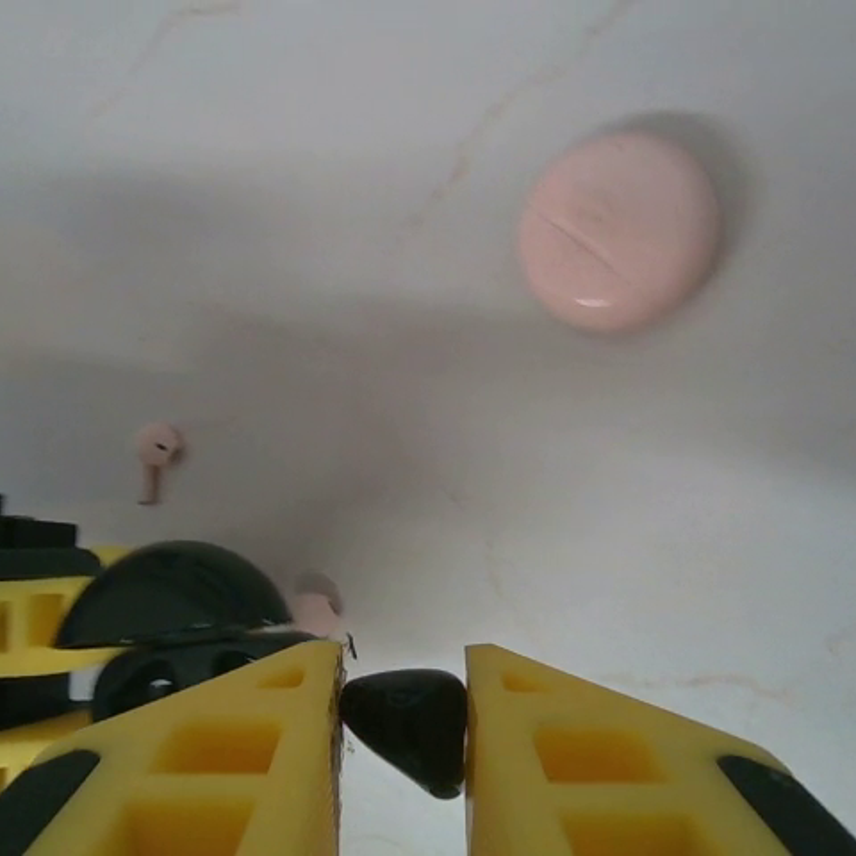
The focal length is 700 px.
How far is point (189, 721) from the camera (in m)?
0.070
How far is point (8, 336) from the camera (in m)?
0.329
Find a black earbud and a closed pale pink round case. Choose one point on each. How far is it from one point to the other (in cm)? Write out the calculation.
Black earbud: pixel (414, 728), depth ≈ 8.5 cm
Closed pale pink round case: pixel (617, 227), depth ≈ 16.6 cm
Difference across the image ≈ 9.8 cm
Depth difference = 16.6 - 8.5 = 8.1 cm
Straight-line distance = √(difference across the image² + depth difference²) = √(9.8² + 8.1²) = 12.7 cm
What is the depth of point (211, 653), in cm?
13.4
